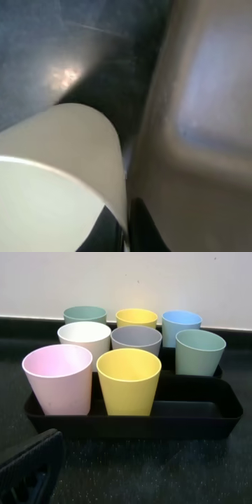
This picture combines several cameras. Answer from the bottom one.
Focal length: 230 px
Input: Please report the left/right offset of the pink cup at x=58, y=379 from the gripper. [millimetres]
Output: left 121 millimetres
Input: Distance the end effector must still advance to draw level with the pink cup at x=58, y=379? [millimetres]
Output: 145 millimetres
